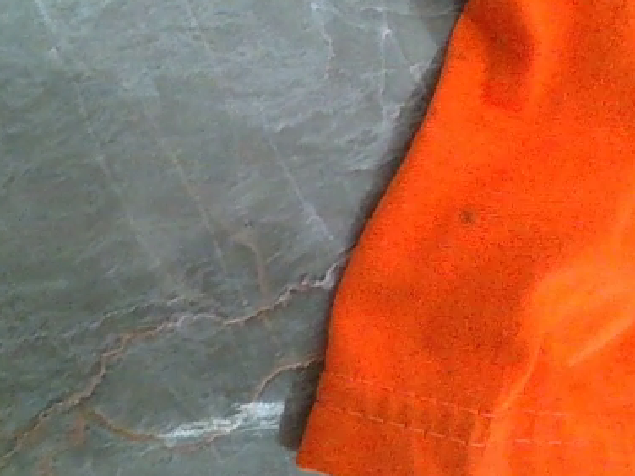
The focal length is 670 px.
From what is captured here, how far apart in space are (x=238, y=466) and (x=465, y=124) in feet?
0.253

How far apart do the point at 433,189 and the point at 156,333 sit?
5.7cm

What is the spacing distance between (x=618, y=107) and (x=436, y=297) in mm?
49

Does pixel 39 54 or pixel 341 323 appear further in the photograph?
pixel 341 323

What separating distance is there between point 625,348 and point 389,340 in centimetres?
6.0

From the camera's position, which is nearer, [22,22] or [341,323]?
[22,22]

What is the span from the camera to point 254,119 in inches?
4.52

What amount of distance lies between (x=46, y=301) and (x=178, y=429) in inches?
1.29

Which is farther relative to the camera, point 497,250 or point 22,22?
point 497,250

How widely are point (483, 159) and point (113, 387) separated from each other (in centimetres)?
7.9

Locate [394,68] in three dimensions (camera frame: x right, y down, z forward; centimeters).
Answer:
(1.4, -3.2, 12.4)

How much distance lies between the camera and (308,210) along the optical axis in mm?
121

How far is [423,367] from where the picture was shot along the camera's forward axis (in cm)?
12.3

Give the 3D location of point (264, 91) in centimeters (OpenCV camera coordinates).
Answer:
(-0.9, -2.5, 11.5)

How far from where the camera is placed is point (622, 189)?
123mm

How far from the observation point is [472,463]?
0.120 m

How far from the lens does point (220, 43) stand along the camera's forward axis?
4.35 inches

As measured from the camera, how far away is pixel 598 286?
13.1 cm

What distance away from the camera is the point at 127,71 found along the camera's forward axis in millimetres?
105

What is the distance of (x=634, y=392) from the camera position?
0.147m

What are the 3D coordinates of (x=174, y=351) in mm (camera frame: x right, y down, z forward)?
(-25, 20, 115)
